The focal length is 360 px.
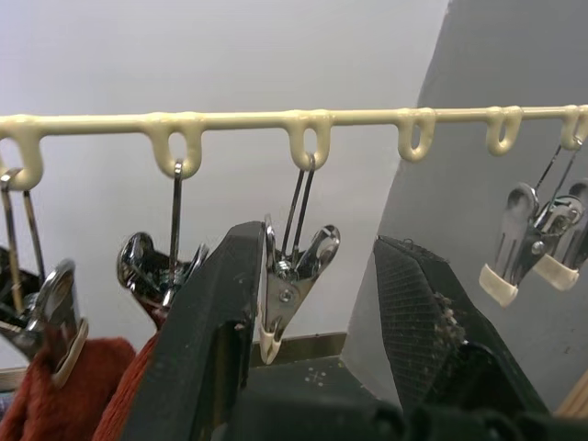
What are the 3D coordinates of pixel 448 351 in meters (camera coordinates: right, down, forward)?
(0.027, 0.023, 0.063)

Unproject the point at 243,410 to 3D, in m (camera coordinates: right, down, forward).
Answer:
(-0.007, 0.025, 0.046)

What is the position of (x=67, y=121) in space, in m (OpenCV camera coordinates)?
(-0.084, -0.036, 0.132)

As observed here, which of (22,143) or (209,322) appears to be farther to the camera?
(22,143)

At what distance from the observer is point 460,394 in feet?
0.212

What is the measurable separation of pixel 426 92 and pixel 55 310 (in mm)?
781

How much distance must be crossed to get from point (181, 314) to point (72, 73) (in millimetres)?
628

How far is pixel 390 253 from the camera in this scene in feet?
0.316

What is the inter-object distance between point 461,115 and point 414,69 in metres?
0.642

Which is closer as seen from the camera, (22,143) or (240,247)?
(240,247)

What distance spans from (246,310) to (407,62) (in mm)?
774

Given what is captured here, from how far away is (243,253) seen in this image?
80 mm

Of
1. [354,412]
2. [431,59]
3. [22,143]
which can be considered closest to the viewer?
[354,412]

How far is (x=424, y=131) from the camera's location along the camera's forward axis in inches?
7.04

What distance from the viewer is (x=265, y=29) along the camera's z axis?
60.4 cm

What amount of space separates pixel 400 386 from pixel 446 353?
0.067ft

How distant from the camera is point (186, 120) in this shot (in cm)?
13.6

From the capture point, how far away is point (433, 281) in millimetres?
74

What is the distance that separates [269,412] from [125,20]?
0.641 m

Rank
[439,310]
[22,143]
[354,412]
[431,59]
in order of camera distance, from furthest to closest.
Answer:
[431,59], [22,143], [439,310], [354,412]

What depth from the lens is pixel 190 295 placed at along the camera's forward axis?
6.9 centimetres

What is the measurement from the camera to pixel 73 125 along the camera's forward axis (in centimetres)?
13.2
